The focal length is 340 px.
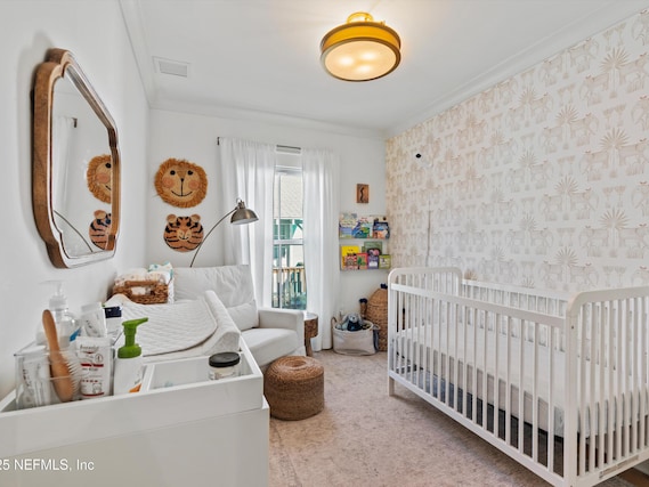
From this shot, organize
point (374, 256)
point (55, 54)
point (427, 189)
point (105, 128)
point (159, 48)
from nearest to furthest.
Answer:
1. point (55, 54)
2. point (105, 128)
3. point (159, 48)
4. point (427, 189)
5. point (374, 256)

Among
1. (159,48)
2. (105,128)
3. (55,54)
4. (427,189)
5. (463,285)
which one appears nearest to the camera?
(55,54)

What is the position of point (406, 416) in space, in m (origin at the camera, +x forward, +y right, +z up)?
(2.22, 0.55, -1.15)

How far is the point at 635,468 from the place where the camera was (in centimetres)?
170

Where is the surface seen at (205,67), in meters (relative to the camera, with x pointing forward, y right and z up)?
(2.54, -0.88, 1.31)

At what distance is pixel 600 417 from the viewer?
4.64 ft

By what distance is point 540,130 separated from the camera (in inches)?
86.8

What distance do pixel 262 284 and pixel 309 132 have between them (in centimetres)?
169

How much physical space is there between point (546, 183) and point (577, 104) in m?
0.48

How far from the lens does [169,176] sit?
3.10 m

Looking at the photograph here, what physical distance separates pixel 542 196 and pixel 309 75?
1.90 m

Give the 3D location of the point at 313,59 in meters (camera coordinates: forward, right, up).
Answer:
(2.39, -0.08, 1.30)

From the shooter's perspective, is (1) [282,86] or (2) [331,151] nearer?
(1) [282,86]

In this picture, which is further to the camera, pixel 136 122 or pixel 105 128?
pixel 136 122

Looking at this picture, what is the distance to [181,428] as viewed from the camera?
2.35ft

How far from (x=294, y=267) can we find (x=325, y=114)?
5.31 feet

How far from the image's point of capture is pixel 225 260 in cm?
324

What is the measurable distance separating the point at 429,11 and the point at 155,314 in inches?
81.9

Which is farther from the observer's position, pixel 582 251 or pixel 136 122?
pixel 136 122

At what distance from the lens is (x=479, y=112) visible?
2.68 meters

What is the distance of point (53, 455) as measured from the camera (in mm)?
626

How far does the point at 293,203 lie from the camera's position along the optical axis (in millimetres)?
3645

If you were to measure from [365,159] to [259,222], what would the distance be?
1484 millimetres
